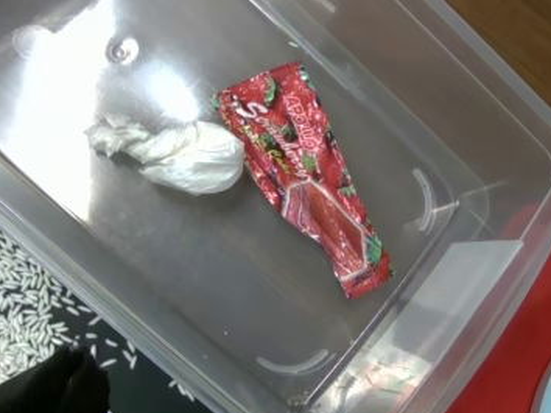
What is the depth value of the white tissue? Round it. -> It's 24 cm away.
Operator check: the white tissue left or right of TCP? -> left
